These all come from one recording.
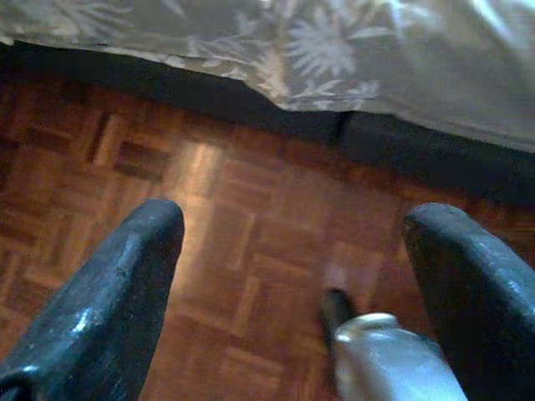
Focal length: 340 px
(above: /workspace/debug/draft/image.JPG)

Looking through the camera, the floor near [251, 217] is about 28.8 inches away.
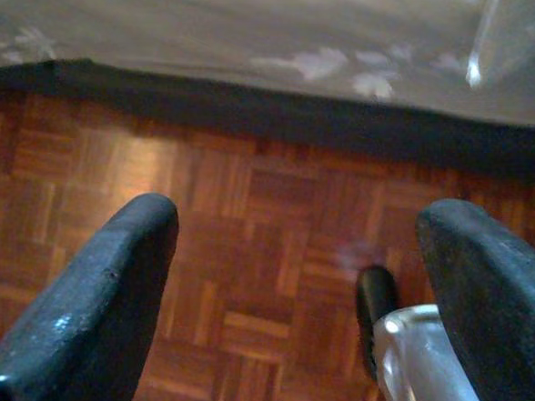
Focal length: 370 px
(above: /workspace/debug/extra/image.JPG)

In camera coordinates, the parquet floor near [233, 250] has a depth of 26.4 inches.
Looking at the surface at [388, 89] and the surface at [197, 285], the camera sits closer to the surface at [388, 89].
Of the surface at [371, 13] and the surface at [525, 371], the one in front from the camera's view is the surface at [525, 371].
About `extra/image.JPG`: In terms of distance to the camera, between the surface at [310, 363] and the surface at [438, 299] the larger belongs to the surface at [310, 363].
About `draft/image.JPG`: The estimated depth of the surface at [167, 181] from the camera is 30.2 inches.
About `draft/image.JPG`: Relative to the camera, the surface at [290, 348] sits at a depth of 27.2 inches.
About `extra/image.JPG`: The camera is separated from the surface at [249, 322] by 26.1 inches.
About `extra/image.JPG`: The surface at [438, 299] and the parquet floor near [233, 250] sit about 23.3 inches from each other.
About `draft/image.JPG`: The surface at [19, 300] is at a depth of 30.9 inches.
